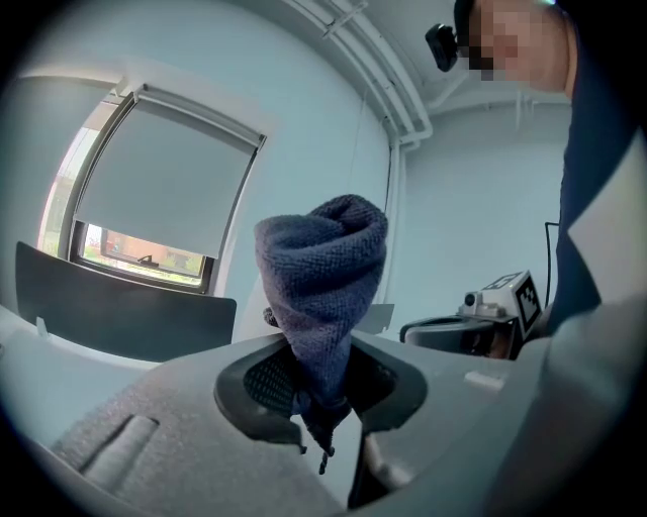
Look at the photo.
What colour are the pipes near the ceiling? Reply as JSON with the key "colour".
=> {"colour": "white"}
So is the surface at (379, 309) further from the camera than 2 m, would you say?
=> No
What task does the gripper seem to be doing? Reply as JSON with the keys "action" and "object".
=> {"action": "holding up", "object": "cloth"}
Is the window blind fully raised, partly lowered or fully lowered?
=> Partly lowered
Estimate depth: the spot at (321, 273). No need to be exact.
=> About 0.06 m from the camera.
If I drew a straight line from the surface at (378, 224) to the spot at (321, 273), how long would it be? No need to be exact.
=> Roughly 0.03 m.
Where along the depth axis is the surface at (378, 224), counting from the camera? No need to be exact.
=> Depth: 0.06 m.
